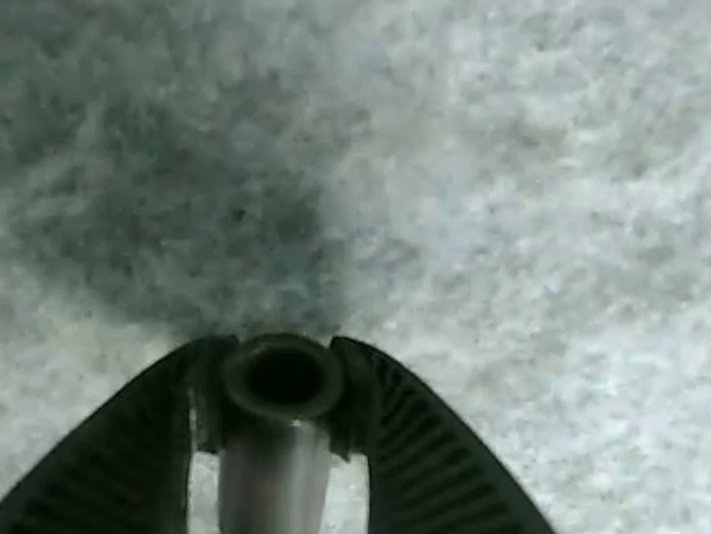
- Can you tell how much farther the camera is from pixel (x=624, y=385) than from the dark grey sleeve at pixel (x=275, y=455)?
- 1.3 inches
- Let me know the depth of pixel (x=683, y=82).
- 4.6 inches
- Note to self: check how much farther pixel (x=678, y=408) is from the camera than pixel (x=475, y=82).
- 0.9 inches
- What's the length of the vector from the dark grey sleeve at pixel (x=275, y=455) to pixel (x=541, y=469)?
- 2.4 inches
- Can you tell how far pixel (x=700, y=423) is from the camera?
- 5.5 inches
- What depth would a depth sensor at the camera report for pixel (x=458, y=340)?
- 5.2 inches
